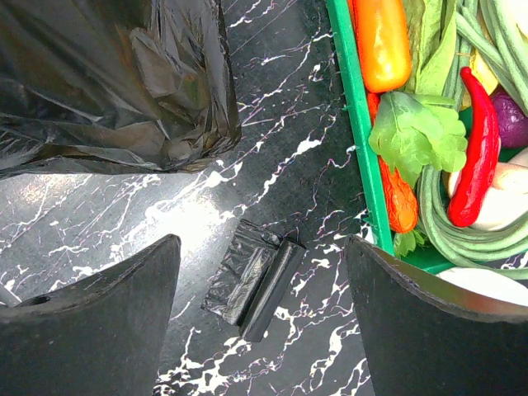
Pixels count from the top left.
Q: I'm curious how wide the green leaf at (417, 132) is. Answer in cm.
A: Approx. 8.3 cm
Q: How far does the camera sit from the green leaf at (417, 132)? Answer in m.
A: Approx. 0.302 m
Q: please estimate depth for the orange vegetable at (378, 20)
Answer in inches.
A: Approx. 10.9 in
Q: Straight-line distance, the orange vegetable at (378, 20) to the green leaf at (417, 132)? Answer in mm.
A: Approx. 105 mm
